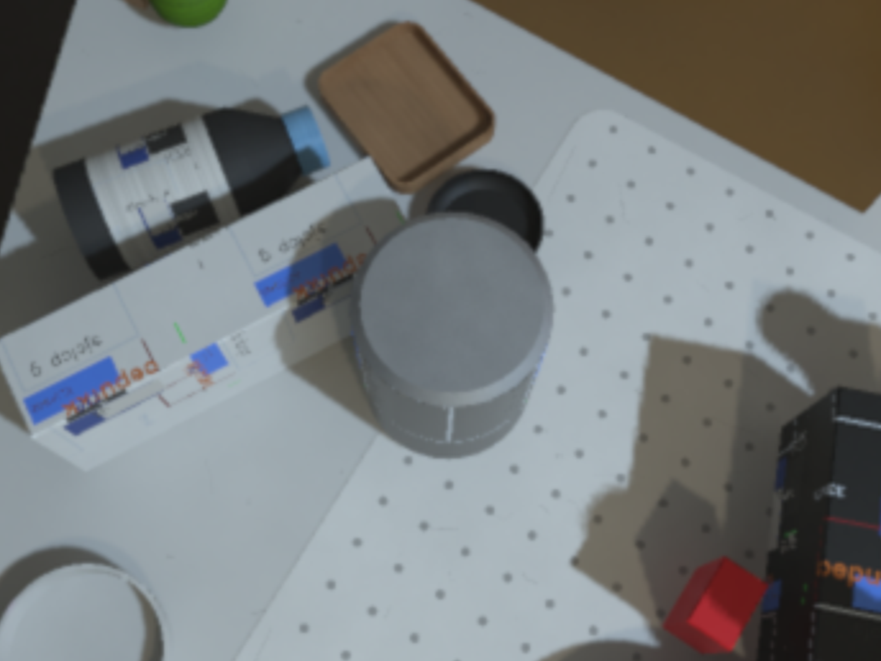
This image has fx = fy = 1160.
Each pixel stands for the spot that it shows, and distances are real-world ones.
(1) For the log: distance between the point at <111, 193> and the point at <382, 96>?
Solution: 14.4cm.
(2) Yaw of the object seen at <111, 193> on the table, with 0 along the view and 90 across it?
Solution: 65°.
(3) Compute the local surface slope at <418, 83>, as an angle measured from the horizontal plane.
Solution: 0°.
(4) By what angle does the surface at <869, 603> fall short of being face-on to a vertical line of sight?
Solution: 0°.
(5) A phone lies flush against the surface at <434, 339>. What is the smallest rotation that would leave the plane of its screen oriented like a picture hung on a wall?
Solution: 90°.
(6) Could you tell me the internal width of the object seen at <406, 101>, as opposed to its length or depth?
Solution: 5.7cm.
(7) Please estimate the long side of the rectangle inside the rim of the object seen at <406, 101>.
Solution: 7.0cm.
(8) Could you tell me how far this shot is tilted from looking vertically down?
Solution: 17°.
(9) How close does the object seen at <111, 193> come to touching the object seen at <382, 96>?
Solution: 1.6cm.
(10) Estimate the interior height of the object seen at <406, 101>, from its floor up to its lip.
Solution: 0.9cm.
